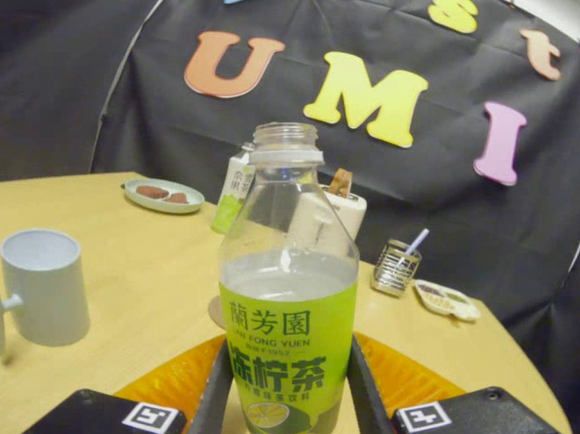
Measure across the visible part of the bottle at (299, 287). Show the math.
Real size: about 5.7 cm
Edges: (220, 285), (356, 290)
Size in pixels = sqrt((356 - 220)^2 + (290 - 285)^2) = 136 px
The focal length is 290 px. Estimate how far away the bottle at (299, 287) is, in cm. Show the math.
Depth = focal length * real size / size in pixels = 290 * 5.7 / 136 = 12.2 cm
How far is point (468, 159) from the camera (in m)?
0.718
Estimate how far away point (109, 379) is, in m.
0.173
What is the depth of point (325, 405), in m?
0.121
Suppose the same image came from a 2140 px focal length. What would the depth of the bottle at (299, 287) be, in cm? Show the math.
Depth = focal length * real size / size in pixels = 2140 * 5.7 / 136 = 89.7 cm
